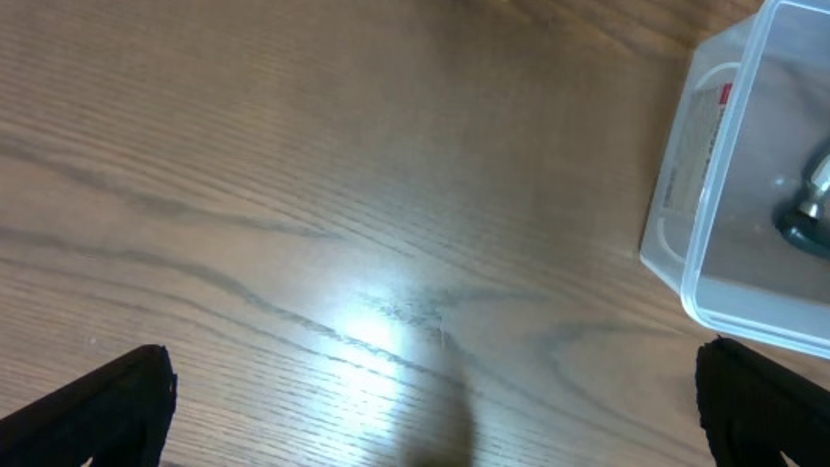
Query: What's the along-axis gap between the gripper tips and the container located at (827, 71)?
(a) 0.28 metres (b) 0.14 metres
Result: a
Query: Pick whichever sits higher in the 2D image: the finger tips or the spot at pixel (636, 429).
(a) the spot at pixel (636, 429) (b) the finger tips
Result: b
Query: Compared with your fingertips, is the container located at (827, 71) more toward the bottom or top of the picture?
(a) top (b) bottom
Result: a
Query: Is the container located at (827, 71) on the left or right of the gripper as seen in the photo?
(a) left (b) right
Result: b
